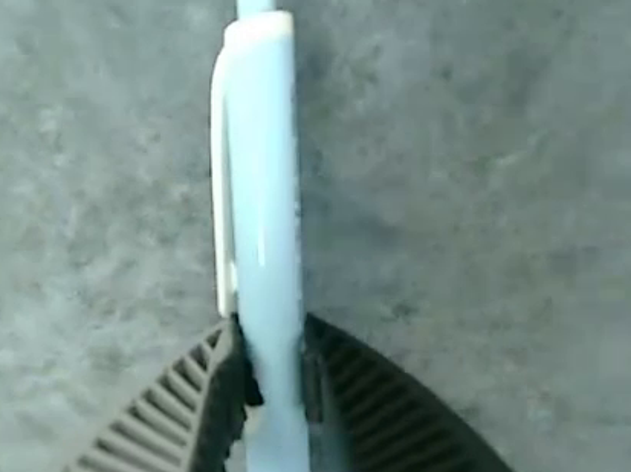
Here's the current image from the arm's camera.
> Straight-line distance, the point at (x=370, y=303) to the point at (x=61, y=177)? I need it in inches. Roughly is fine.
The direct distance between the point at (x=370, y=303) and the point at (x=61, y=177) works out to 2 in.
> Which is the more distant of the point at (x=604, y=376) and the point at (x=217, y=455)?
In this photo, of the point at (x=604, y=376) and the point at (x=217, y=455), the more distant one is the point at (x=604, y=376).
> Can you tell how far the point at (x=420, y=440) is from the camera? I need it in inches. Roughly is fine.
The camera is separated from the point at (x=420, y=440) by 4 in.
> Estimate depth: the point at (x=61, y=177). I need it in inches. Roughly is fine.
Relative to the camera, the point at (x=61, y=177) sits at a depth of 5 in.
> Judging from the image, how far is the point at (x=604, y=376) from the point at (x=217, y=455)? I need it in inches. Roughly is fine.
Between the point at (x=604, y=376) and the point at (x=217, y=455), the distance is 3 in.
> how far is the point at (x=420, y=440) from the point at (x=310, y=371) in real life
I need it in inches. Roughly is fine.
Measured point to point, the point at (x=310, y=371) and the point at (x=420, y=440) are 1 in apart.
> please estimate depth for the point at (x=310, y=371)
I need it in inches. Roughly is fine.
Seen from the camera, the point at (x=310, y=371) lies at a depth of 5 in.
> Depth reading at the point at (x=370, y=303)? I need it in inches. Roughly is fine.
The point at (x=370, y=303) sits 5 in from the camera.
